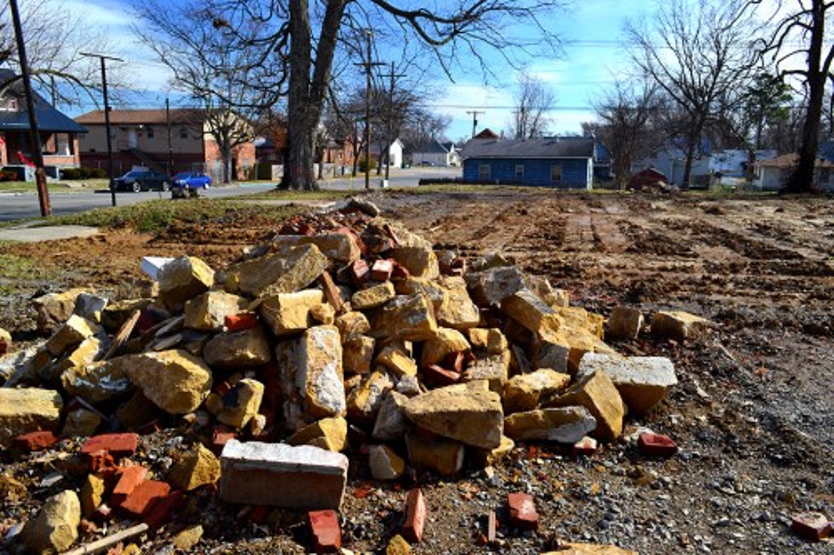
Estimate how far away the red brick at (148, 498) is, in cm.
300.6
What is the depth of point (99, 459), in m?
3.18
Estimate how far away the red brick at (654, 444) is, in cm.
377.9
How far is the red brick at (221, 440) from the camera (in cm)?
343.8
